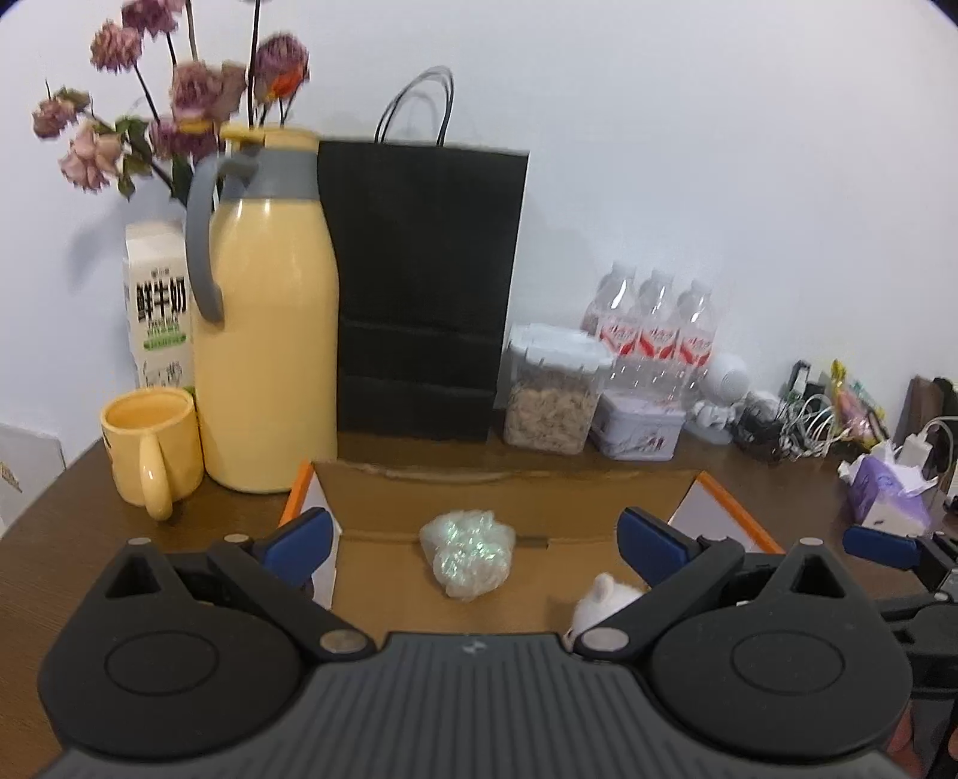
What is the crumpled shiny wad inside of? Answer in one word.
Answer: Box
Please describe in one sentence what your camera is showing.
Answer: My dark gripper is in front of an open box holding a crumpled shiny wad and a white object, on a brown table with a yellow jug and mug, a black paper bag, clear bottles and other clutter against a white wall.
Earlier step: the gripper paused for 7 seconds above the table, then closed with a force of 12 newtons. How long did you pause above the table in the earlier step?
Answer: 7 seconds
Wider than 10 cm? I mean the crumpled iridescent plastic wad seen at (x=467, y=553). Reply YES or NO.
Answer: NO
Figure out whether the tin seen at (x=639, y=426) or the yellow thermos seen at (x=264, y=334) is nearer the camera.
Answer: The yellow thermos
